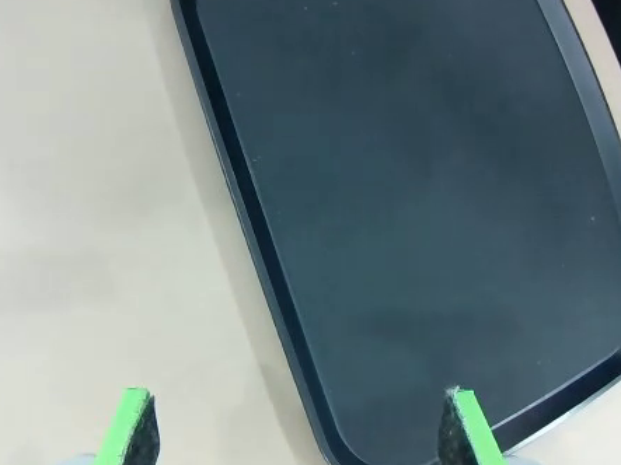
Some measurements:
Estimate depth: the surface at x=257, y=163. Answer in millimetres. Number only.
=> 254
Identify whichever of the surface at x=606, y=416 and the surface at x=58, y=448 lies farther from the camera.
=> surface at x=606, y=416
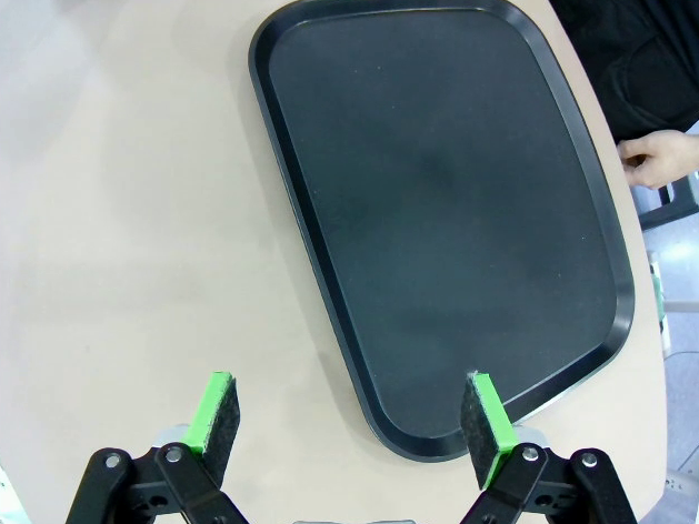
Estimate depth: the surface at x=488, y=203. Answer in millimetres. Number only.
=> 281
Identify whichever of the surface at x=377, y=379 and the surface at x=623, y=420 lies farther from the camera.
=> surface at x=623, y=420
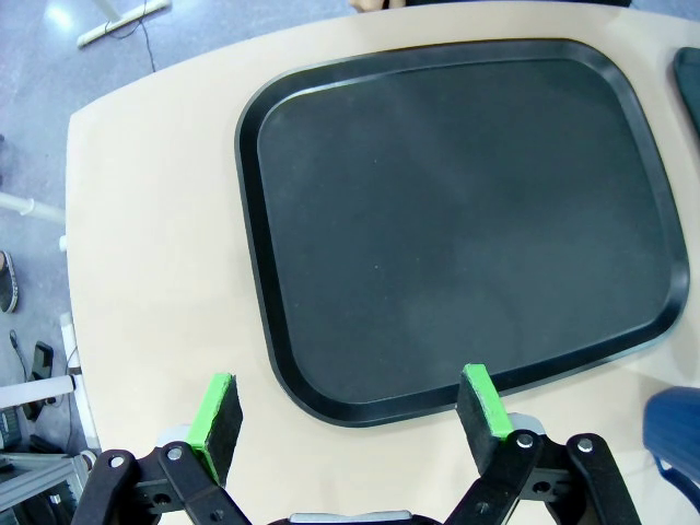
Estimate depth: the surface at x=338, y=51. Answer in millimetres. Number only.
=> 297
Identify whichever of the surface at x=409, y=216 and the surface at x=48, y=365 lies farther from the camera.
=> surface at x=48, y=365
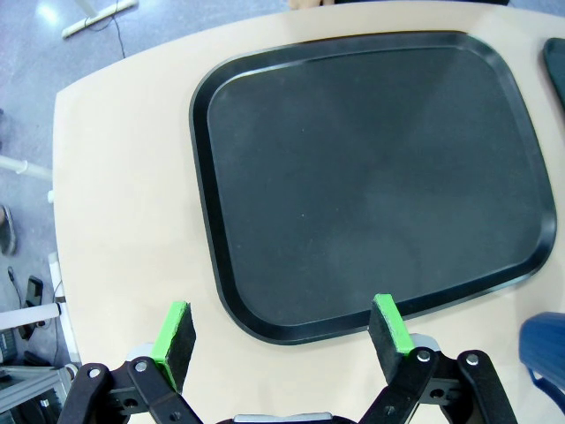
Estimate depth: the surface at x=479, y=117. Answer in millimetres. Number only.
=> 271
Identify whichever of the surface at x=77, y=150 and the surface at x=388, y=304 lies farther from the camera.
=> surface at x=77, y=150
